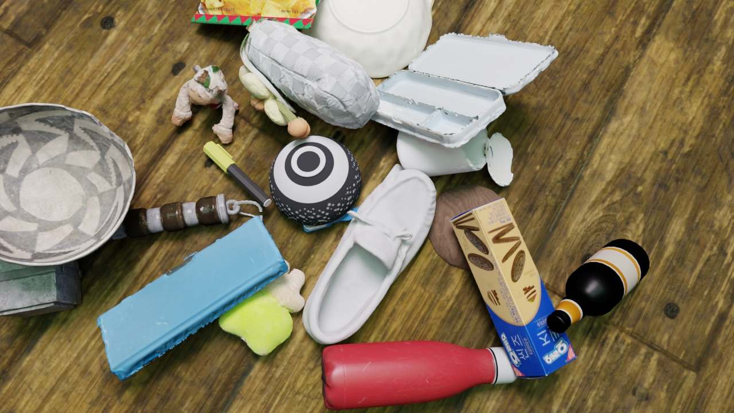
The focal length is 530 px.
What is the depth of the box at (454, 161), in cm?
70.1
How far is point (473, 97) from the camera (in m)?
0.648
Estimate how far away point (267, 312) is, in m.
0.635
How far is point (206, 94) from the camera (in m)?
0.647
